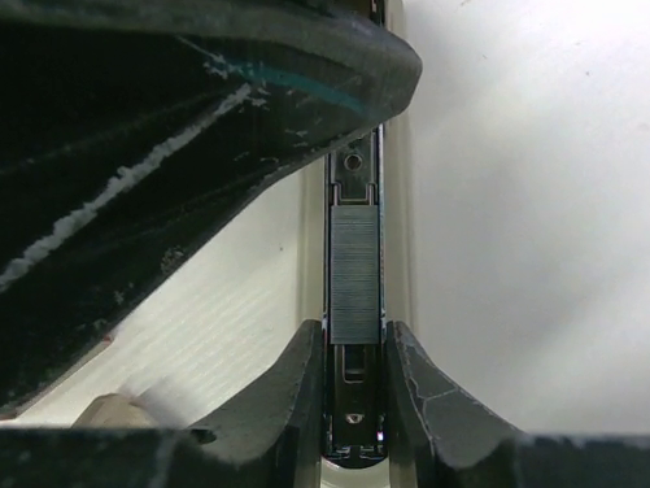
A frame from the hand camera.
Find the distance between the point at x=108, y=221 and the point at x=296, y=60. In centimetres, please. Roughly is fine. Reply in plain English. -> The point at x=108, y=221 and the point at x=296, y=60 sit about 3 centimetres from each other.
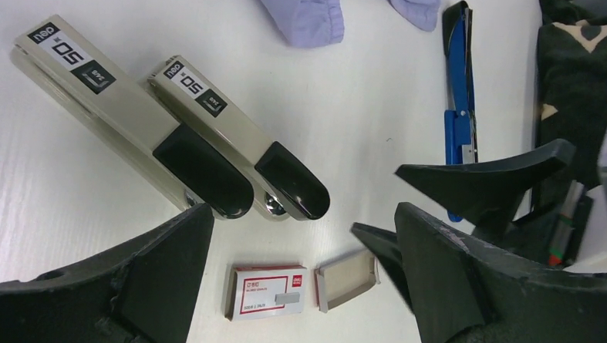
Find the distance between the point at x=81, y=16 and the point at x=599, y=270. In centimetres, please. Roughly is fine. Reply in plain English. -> The point at x=81, y=16 and the point at x=599, y=270 sit about 32 centimetres from each other.
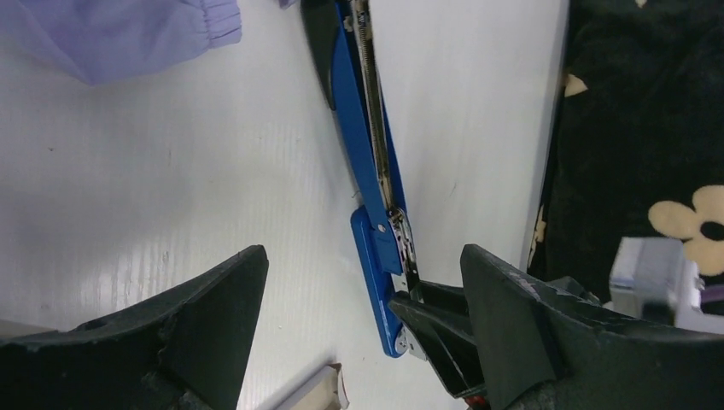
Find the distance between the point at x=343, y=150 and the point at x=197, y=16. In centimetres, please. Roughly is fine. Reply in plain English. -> The point at x=343, y=150 and the point at x=197, y=16 sit about 11 centimetres from each other.
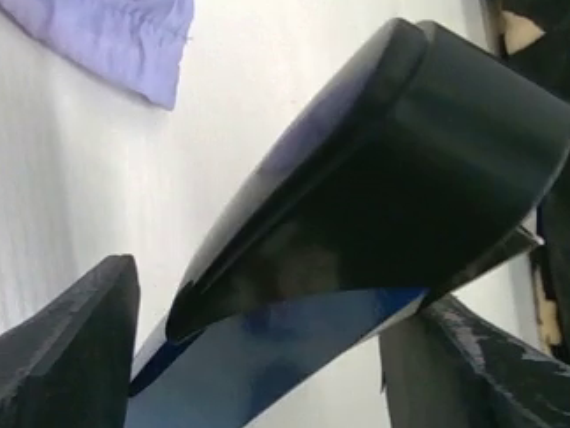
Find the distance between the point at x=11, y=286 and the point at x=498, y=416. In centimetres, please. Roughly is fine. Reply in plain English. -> The point at x=11, y=286 and the point at x=498, y=416 sit about 15 centimetres from each other.
